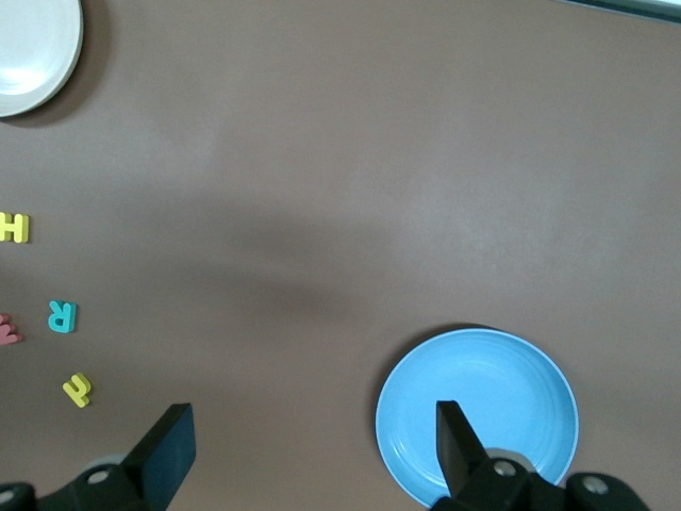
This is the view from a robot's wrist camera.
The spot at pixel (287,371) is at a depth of 44.4 centimeters.
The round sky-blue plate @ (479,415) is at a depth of 42.5 centimeters.
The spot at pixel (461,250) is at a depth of 42.0 centimeters.
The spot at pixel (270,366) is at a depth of 44.6 centimeters.
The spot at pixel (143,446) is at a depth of 11.8 centimeters.
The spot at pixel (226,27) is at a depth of 42.3 centimeters.
